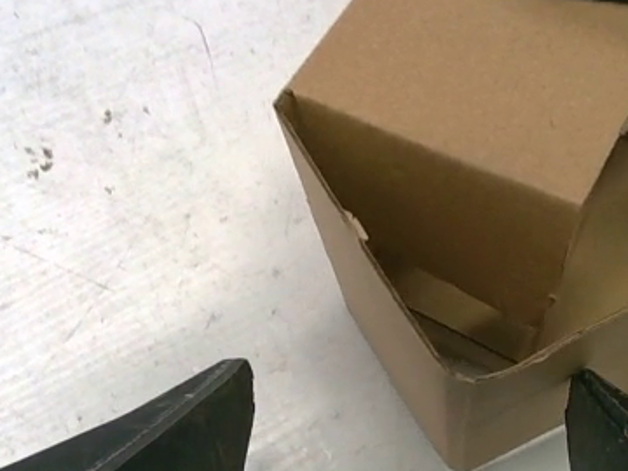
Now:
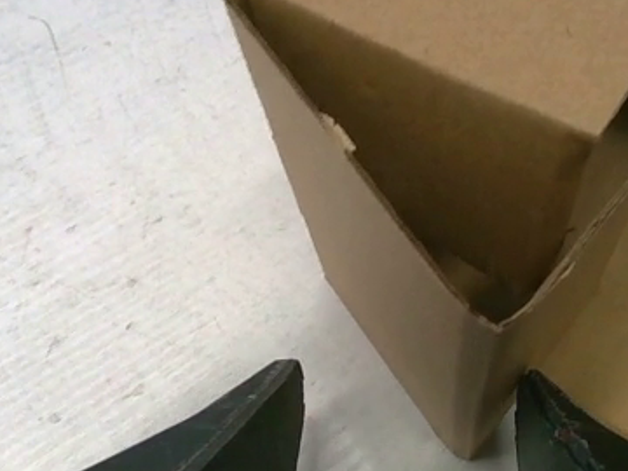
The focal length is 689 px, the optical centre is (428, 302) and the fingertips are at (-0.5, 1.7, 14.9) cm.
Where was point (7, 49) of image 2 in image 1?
[165, 46]
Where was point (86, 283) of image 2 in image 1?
[238, 269]
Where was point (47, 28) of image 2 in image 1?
[200, 30]
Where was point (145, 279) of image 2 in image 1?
[287, 272]
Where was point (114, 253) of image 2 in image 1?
[261, 246]
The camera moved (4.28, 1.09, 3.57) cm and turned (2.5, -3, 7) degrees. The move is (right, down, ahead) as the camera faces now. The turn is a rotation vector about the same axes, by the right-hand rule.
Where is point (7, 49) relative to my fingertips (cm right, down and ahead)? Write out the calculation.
Same point in image 1: (165, 46)
Lens distortion: small
With the camera's turn undone = (165, 46) rotated by (-2.5, 3, -7) degrees = (183, 115)
Parallax in x = 183 − 7 = 176 px
Pixels from centre = 183 − 428 = -245 px
Depth = (focal length × move right − pixels from centre × move ahead) ÷ parallax = (689 × 4.28 − (-245) × 3.57) ÷ 176 = (2948.92 − (-874.65)) ÷ 176 = 3823.57 ÷ 176 = 21.7 cm
Right of the camera ≈ -13.5 cm
Down from the camera ≈ -8.1 cm
Offset = (right, down, depth) − fingertips = (-13.5, -8.1, 21.7) − (-0.5, 1.7, 14.9) = (-13.0, -9.8, 6.8) cm
Between the fingers? no
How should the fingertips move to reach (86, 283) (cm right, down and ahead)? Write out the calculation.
Same point in image 1: (238, 269)
Lens distortion: small
With the camera's turn undone = (238, 269) rotated by (-2.5, 3, -7) degrees = (276, 320)
Parallax in x = 276 − 86 = 190 px
Pixels from centre = 276 − 428 = -152 px
Depth = (focal length × move right − pixels from centre × move ahead) ÷ parallax = (689 × 4.28 − (-152) × 3.57) ÷ 190 = (2948.92 − (-542.64)) ÷ 190 = 3491.56 ÷ 190 = 18.4 cm
Right of the camera = (x − centre x) × depth ÷ focal length = (86 − 428) × 18.4 ÷ 689 = -9.1 cm
Down from the camera = (y − centre y) × depth ÷ focal length = (283 − 302) × 18.4 ÷ 689 = -0.5 cm
Offset = (right, down, depth) − fingertips = (-9.1, -0.5, 18.4) − (-0.5, 1.7, 14.9) = (-8.6, -2.2, 3.5) cm
Between the fingers? no
